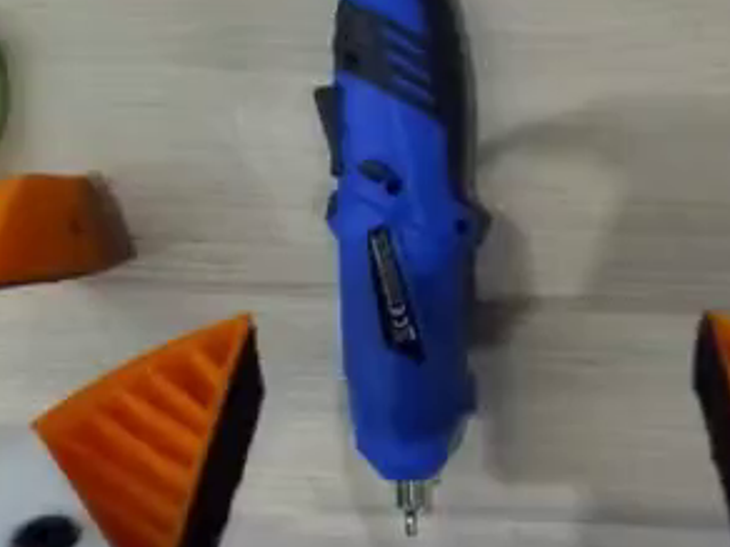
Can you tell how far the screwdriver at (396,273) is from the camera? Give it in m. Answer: 0.329
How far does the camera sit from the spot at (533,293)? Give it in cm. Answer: 36.5
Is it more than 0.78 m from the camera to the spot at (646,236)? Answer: no
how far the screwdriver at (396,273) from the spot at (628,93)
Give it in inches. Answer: 4.7
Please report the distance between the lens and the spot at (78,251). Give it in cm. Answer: 35.6
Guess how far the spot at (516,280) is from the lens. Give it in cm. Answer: 36.5
